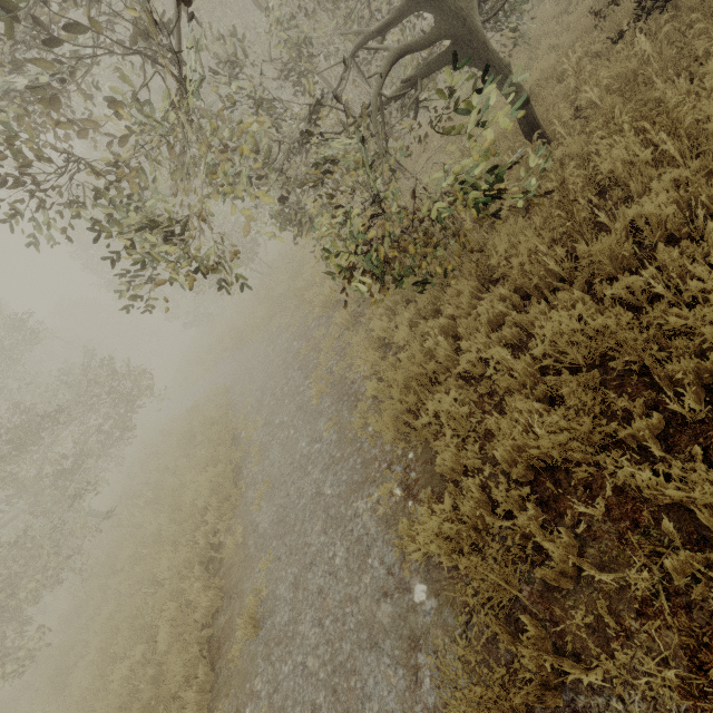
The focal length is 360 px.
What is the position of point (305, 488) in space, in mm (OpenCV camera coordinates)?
(-804, 2093, 5652)

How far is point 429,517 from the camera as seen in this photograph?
314 cm

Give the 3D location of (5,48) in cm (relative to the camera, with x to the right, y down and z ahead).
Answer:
(-358, -314, 363)

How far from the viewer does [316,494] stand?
17.5 ft

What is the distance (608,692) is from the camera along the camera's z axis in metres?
2.06

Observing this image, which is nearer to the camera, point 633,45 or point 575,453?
point 575,453

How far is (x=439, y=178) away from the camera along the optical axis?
7.46 meters

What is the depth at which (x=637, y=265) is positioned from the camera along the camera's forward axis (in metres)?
3.44

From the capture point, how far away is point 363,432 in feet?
16.8

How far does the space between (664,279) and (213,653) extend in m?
6.92

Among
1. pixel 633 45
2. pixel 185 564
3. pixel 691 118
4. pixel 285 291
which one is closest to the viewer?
pixel 691 118

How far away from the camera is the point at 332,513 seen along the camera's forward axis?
4.82m

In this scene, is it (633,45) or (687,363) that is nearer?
(687,363)

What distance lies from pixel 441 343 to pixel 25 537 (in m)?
11.5

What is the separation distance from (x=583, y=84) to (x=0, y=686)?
50.4 ft

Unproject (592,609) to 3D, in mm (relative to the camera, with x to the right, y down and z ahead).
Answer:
(1530, 1645, 2314)

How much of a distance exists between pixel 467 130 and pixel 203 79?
2.56 meters

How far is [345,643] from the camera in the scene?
3.54m

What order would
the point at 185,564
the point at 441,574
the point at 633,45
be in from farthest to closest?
the point at 185,564 > the point at 633,45 > the point at 441,574

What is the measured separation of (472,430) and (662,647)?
6.93 feet

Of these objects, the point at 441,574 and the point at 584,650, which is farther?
the point at 441,574

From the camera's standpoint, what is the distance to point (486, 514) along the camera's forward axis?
9.53 feet
